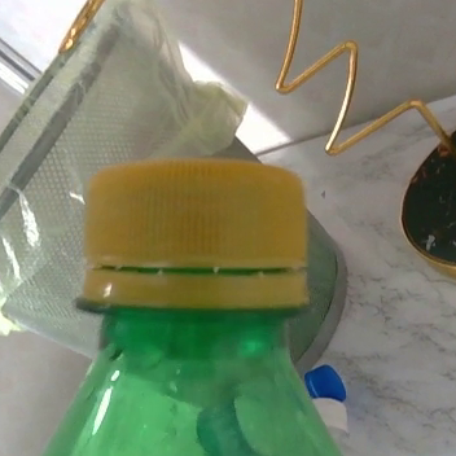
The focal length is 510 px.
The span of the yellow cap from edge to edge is 2.2 cm.
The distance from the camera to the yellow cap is 7.6 cm.
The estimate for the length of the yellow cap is 3.7 cm.
